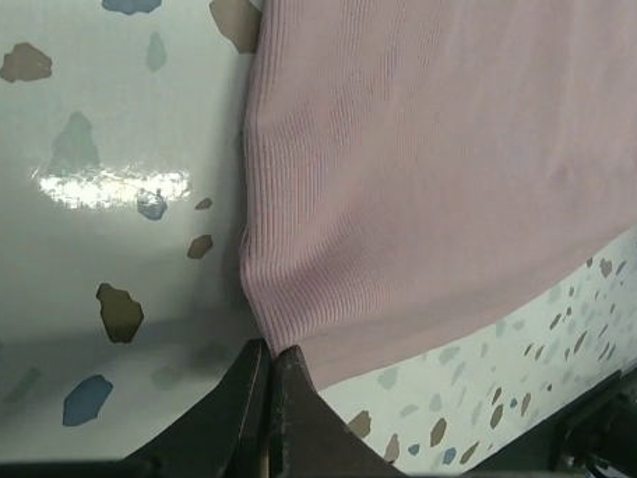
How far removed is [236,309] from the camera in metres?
0.169

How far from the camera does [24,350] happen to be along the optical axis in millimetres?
128

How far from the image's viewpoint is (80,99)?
0.119 m

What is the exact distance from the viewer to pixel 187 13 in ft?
0.426

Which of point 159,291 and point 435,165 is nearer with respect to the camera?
point 159,291

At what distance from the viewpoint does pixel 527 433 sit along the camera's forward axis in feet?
1.313

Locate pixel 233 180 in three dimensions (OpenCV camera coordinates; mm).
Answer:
(-24, -16, 154)

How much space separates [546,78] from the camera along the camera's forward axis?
246 millimetres

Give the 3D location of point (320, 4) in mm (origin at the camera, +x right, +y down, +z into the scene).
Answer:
(0, -64, 152)

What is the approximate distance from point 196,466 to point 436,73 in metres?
0.164

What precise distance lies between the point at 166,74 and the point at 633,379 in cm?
56.3

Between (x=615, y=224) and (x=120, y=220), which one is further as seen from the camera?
(x=615, y=224)

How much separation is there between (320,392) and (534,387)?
0.740 ft

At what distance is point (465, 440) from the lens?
1.074 ft

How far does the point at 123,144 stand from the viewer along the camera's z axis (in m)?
0.129

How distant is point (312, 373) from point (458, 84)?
11.9 cm

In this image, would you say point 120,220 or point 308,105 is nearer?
point 120,220

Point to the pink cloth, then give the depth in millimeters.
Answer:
(461, 130), 215 millimeters
